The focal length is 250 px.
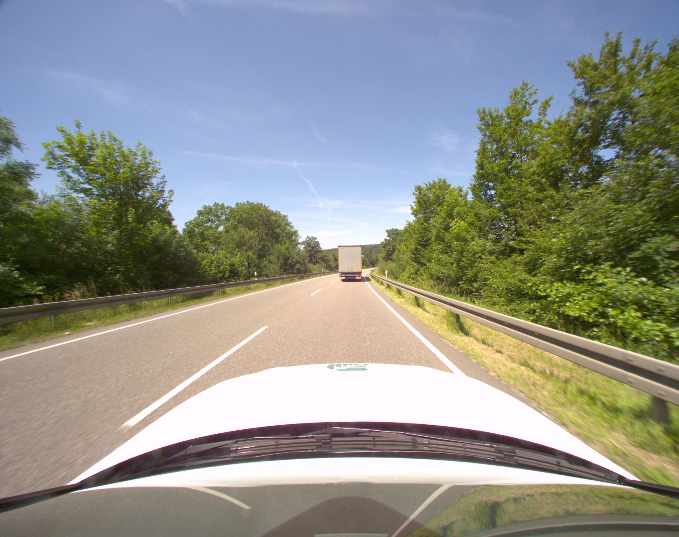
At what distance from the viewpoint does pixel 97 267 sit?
12.2 meters

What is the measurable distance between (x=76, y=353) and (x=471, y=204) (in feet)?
54.6

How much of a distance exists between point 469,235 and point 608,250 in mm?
7389

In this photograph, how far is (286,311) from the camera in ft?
29.5

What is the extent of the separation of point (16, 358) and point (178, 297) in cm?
892

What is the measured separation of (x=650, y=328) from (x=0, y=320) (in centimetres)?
1220

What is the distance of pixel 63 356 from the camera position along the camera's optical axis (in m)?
4.53

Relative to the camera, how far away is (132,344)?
5160 millimetres

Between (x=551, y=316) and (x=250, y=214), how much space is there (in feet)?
130

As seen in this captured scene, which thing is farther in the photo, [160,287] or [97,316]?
[160,287]

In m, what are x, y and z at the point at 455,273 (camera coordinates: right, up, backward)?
(4.89, -0.29, -11.13)

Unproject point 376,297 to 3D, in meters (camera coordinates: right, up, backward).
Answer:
(1.68, -1.56, -13.13)

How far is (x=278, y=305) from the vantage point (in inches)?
423

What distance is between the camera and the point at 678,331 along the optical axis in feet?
12.7

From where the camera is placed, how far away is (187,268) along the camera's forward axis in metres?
16.3

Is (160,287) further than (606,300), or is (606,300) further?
(160,287)

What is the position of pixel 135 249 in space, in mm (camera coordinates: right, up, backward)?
(-10431, 882, -12719)

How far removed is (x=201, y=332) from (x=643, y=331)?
867 cm

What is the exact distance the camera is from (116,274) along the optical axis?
14.0 metres

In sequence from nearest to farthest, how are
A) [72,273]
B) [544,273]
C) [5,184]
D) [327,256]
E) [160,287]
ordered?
[544,273]
[5,184]
[72,273]
[160,287]
[327,256]

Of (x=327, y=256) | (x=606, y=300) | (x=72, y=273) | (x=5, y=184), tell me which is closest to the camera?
(x=606, y=300)

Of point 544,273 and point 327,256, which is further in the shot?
point 327,256

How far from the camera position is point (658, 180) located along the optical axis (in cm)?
476
